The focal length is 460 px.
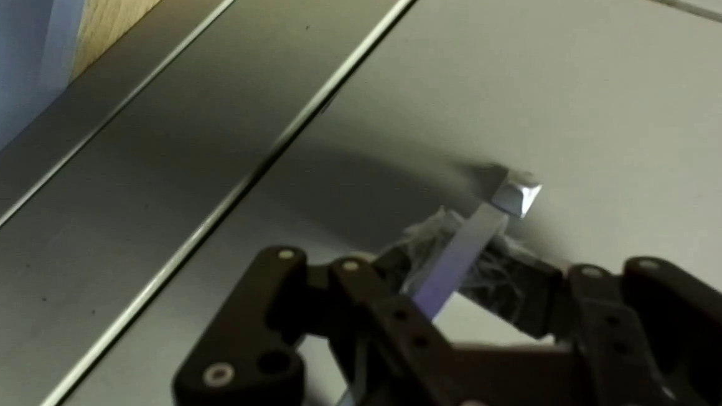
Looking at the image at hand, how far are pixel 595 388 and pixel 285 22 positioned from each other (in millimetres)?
212

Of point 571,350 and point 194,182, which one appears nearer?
point 571,350

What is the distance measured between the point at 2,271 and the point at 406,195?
0.176m

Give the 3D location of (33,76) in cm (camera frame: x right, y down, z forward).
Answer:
(-16.4, -6.3, 22.6)

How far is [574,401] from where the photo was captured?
0.263 feet

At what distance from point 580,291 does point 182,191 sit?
15.9cm

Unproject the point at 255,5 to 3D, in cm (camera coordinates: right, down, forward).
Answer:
(-5.5, -10.3, 23.9)

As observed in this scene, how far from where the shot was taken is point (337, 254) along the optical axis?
0.176m

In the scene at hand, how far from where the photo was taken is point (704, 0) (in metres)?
0.195

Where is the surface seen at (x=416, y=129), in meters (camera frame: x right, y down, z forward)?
(0.023, -0.031, 0.194)

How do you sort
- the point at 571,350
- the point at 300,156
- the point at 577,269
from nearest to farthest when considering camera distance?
the point at 571,350 < the point at 577,269 < the point at 300,156

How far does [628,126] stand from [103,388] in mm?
224

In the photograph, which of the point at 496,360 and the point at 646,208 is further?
the point at 646,208

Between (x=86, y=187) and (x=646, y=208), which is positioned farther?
(x=86, y=187)

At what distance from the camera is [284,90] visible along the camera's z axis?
21.2 centimetres

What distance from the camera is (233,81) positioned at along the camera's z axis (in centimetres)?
21.9

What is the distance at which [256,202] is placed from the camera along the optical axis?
0.628 feet

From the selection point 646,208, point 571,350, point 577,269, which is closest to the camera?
point 571,350

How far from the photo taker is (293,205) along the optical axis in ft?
0.616

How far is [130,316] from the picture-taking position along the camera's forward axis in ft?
0.586

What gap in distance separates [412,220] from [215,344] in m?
0.101

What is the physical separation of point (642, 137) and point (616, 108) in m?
0.016

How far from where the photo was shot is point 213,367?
85 mm
